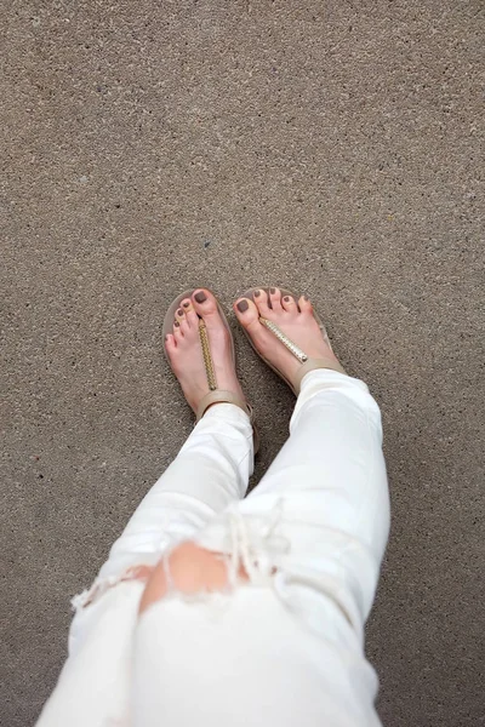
the sandal near [209, 365] est. width (centimetres): 9.1
the sandal near [209, 365] length (centimetres): 24.2
est. distance the torn knee hole near [188, 573] to the sandal near [209, 365] (centimetres): 43.7
deeper of the sandal near [209, 365] and the torn knee hole near [188, 573]: sandal
width across the white pants near [258, 617] (centimetres): 35.8
